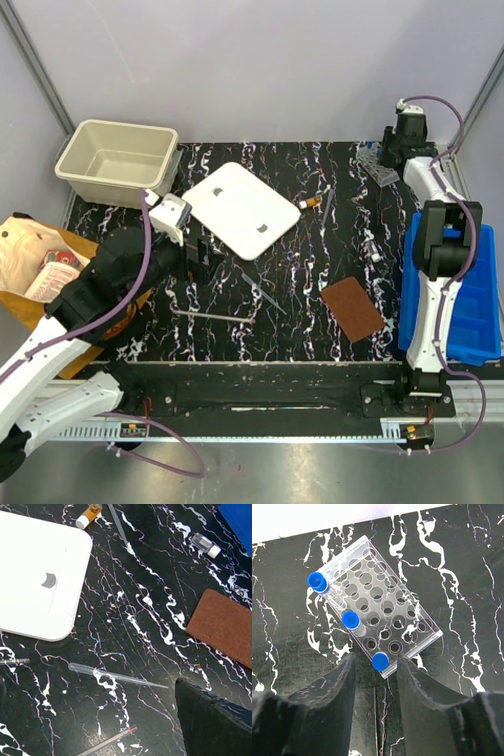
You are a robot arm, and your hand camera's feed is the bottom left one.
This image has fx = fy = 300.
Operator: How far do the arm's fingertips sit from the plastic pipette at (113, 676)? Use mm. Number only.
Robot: 296
